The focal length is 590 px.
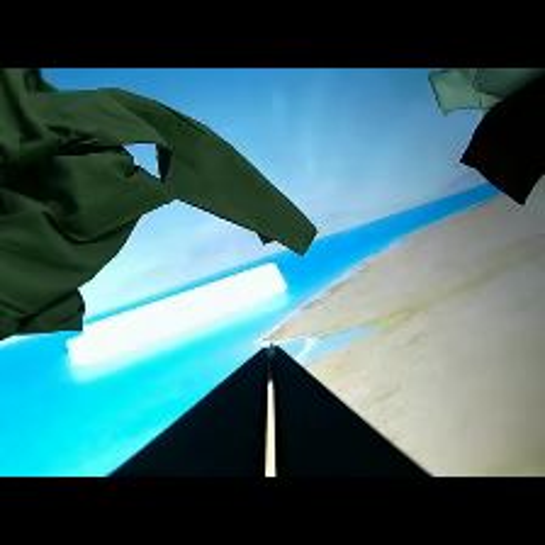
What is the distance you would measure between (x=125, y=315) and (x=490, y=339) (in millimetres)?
442

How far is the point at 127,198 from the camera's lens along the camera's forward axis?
63.4 centimetres

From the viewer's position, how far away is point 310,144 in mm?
794

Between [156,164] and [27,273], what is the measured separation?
231mm

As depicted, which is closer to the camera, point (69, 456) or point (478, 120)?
point (69, 456)

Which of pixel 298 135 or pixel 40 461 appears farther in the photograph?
pixel 298 135

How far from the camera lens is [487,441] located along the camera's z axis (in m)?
0.66

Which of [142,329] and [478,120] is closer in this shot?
[142,329]

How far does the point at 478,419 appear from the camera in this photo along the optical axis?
2.185ft

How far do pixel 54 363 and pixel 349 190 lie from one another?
1.409ft

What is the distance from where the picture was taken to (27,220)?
0.56m

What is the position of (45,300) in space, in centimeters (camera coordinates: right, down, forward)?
(-20.3, 1.8, 56.6)

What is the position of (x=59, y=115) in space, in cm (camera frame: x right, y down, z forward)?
(-20.0, -17.1, 60.1)

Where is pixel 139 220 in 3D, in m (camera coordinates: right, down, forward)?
(-0.131, -0.071, 0.669)

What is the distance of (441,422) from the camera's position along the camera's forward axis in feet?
2.14

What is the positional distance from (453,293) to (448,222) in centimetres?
10.9

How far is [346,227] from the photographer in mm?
746

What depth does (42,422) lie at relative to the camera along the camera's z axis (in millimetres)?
547

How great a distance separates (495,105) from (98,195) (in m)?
0.65

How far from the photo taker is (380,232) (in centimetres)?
75.6

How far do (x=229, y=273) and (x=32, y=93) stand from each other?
0.28m
